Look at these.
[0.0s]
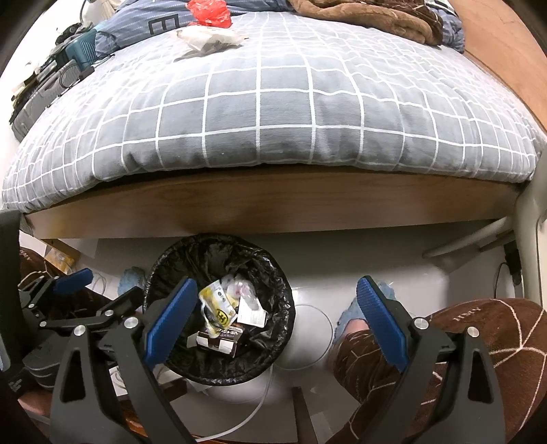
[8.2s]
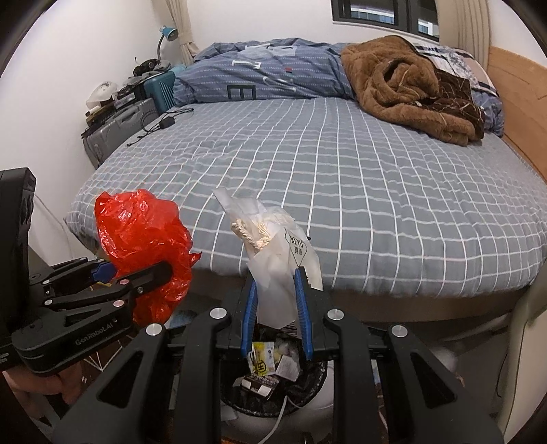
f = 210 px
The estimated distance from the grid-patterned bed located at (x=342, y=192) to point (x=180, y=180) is 0.358 m.
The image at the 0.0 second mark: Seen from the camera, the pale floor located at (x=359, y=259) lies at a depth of 0.606 m.
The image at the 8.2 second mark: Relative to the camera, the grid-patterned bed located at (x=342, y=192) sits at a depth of 0.371 m.
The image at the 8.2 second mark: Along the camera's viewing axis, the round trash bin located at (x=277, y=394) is 0.433 m out.
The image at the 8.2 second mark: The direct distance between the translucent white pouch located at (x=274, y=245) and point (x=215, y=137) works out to 0.589 m.
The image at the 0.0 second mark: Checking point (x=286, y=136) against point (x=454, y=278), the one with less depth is point (x=286, y=136).
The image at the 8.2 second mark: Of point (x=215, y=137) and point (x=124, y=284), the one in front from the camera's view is point (x=124, y=284).
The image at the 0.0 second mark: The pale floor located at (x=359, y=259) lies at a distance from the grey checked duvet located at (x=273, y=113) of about 0.547 m.
